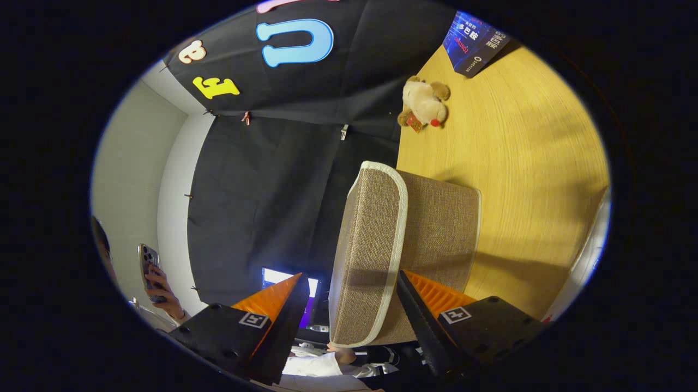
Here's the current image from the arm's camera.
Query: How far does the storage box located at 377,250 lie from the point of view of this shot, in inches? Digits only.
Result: 6.3
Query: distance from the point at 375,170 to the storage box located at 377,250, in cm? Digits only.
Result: 8.7
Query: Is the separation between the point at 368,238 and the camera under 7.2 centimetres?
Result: no
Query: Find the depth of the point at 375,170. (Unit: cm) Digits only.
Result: 16.6
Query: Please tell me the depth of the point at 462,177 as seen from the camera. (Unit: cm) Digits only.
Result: 25.6
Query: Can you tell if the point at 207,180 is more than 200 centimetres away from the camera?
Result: no
